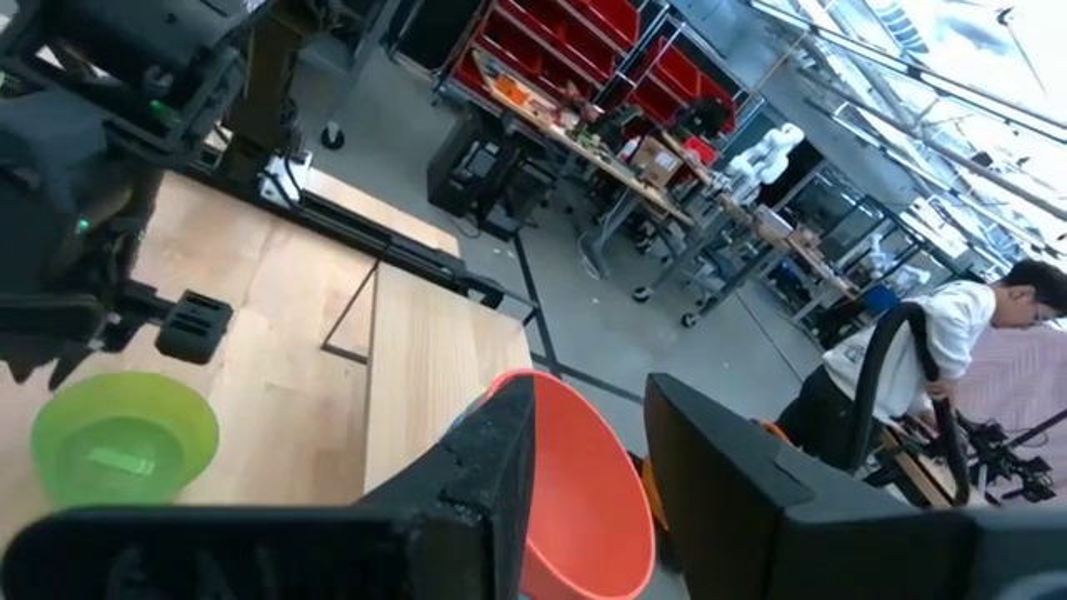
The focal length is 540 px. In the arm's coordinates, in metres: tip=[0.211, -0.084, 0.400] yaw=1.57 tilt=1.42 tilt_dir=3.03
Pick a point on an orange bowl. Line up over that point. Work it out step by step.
Orange bowl: at (591, 542)
Going straight down, the gripper lands: below the picture
Error right in the picture ≈ 0.160 m
Error up in the picture ≈ 0.134 m
Picture right, in the arm's axes = (cos(yaw), sin(yaw)) = (cos(1.57), sin(1.57)) = (0.001, 1.000)
Picture up, in the arm's axes = (-sin(yaw), cos(yaw)) = (-1.000, 0.001)
Move = error right × picture right + error up × picture up = 0.160 × (0.001, 1.000) + 0.134 × (-1.000, 0.001) = (-0.134, 0.160) m
Target = tip + move = (0.211, -0.084) + (-0.134, 0.160) = (0.077, 0.076) m
Distance to move = √((-0.134)² + 0.160²) = 0.209 m
Lined up before moving (within 0.02 m)? 0.209 ≥ 0.02, so no
